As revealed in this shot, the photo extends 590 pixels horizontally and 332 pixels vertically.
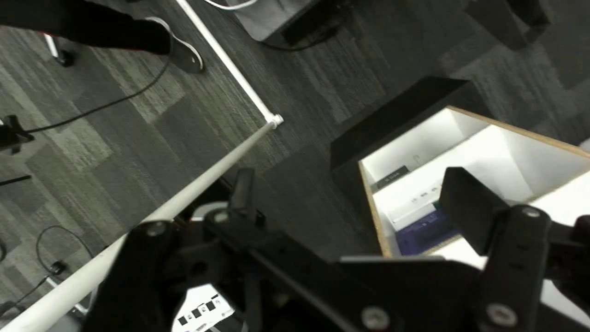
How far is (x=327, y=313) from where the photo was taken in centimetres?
7.2

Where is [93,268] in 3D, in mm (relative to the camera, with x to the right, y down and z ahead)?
(-287, 143, 477)

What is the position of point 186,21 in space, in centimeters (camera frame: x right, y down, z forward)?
(-42.7, -56.4, 130.9)

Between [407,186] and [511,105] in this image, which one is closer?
[407,186]

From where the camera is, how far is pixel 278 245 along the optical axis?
9.1cm

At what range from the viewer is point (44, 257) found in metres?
1.720

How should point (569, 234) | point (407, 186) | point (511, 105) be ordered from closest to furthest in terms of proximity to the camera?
point (569, 234) < point (407, 186) < point (511, 105)

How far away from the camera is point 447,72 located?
1.256 m

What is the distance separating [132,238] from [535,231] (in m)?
0.120

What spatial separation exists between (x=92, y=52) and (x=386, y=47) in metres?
1.185

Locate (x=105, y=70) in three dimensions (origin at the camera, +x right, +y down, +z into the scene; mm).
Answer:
(-796, -404, 1406)

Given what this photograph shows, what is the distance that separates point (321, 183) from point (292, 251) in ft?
4.439

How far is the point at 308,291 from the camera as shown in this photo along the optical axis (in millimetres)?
76

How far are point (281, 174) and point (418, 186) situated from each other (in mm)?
775

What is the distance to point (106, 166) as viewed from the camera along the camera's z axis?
1.532m

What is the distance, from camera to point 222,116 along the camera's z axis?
139.9 centimetres

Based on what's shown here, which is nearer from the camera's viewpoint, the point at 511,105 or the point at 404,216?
the point at 404,216

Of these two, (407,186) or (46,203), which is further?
(46,203)

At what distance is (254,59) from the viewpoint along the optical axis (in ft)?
4.375

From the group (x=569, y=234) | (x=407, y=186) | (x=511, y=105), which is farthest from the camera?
(x=511, y=105)

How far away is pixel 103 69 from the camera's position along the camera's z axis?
140.6cm

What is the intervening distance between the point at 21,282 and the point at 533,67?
100.57 inches

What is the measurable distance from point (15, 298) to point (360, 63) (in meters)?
2.126
